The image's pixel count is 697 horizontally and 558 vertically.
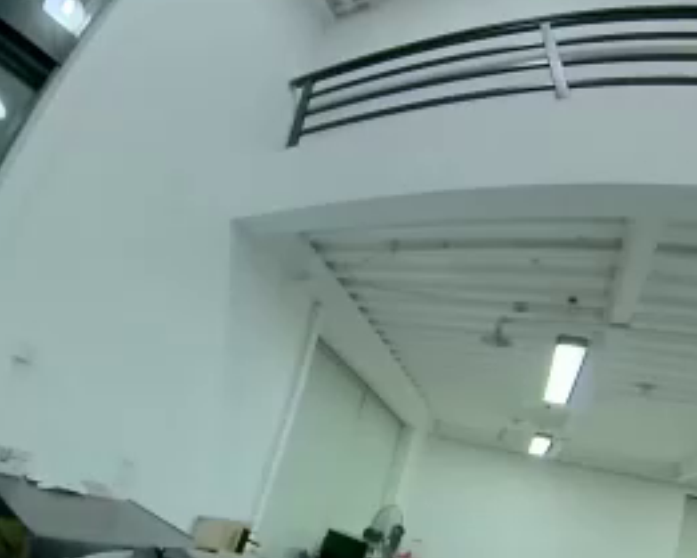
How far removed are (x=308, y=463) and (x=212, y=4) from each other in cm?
359.4

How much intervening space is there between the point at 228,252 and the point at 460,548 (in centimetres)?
565.5

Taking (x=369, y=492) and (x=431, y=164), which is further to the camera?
(x=369, y=492)

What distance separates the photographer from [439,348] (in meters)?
4.012

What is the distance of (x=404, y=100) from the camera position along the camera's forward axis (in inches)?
97.86

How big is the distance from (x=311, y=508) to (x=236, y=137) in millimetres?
3275

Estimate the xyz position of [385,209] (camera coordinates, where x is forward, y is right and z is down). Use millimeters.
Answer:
(2032, 179, -324)

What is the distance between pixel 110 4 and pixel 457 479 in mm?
6770

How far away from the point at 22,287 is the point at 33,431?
58.7 cm

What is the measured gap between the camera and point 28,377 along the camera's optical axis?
1.124m

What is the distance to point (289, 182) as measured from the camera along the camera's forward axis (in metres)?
2.240

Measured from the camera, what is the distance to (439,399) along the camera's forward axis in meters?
5.465

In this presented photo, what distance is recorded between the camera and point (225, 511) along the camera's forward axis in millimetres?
2199

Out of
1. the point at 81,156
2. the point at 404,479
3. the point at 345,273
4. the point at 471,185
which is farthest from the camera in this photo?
the point at 404,479

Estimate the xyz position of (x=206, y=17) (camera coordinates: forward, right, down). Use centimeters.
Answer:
(219.6, -69.5, -160.6)

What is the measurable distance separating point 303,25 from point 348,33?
37.1 centimetres

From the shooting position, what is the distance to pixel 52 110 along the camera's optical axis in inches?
50.67

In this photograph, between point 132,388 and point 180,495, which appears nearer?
point 132,388

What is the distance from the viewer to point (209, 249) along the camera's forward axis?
2115mm

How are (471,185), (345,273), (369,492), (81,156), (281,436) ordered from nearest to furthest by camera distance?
(81,156)
(471,185)
(281,436)
(345,273)
(369,492)

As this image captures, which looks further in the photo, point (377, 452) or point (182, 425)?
point (377, 452)

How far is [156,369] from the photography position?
173.0 cm

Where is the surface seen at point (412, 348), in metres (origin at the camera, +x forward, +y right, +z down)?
(4.202, 0.648, 0.669)
